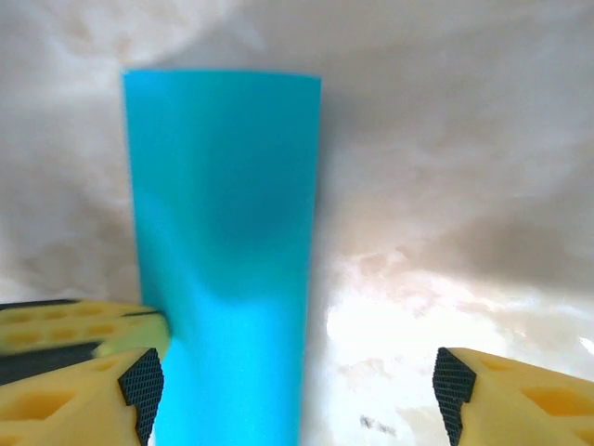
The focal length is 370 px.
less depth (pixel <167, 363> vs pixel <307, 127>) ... Pixel <307, 127>
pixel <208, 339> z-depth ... 14.9 centimeters
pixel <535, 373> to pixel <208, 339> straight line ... 11.5 centimeters
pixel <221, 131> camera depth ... 12.1 centimeters
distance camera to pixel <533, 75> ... 9.5 centimeters
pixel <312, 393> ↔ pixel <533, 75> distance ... 13.2 centimeters
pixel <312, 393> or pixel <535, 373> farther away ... Pixel <312, 393>
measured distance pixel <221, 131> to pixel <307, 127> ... 2.9 centimeters
